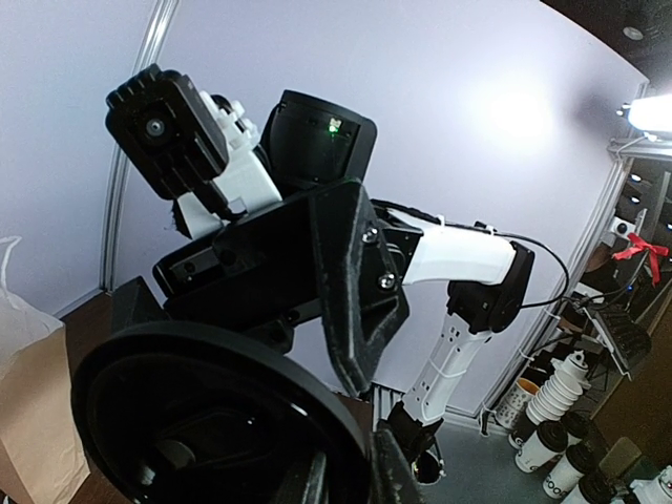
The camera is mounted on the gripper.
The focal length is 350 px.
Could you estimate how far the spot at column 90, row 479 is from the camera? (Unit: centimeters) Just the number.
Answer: 34.2
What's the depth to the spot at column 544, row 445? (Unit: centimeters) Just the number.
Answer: 60.8
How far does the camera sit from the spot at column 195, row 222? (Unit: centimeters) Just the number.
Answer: 16.8
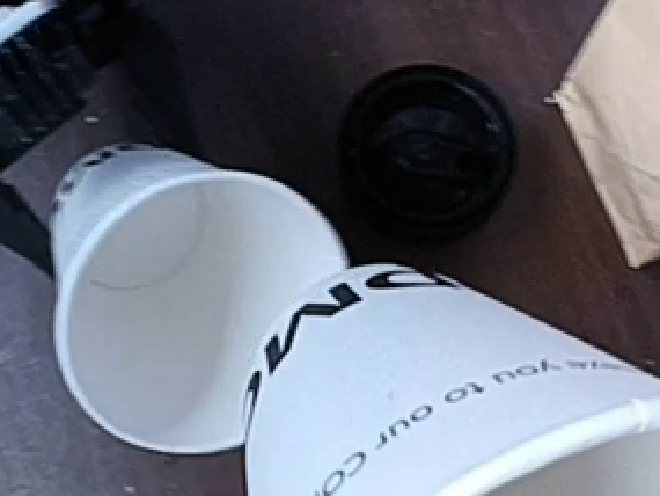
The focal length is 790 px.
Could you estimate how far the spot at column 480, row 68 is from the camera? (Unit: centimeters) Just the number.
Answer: 45.0
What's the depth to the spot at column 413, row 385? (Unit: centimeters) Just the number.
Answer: 10.3
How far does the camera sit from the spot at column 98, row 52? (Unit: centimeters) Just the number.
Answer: 27.3
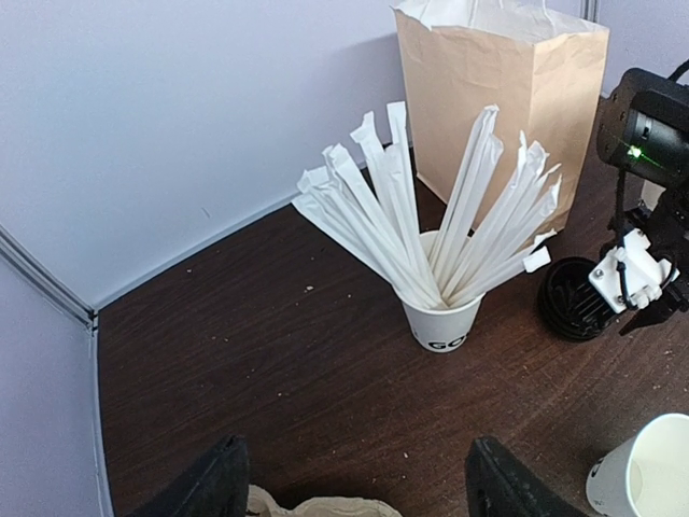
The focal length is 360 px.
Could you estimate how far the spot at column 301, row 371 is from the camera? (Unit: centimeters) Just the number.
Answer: 39.4
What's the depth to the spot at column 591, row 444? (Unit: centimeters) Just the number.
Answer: 27.5
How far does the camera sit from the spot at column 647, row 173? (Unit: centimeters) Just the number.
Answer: 17.9
